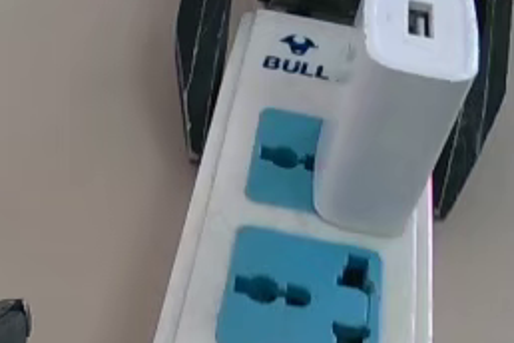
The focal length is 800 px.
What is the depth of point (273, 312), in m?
0.16
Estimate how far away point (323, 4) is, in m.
0.24
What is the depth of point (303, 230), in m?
0.18
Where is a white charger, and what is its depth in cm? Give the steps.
Position in the image: (413, 76)
Opposite edges: (345, 85), (454, 119)
Apparent span = √((454 − 345)² + (119 − 85)²) = 114 px
True span ≈ 2.2 cm
Depth = focal length × true span ÷ apparent span = 800 × 2.2 ÷ 114 = 15.4 cm
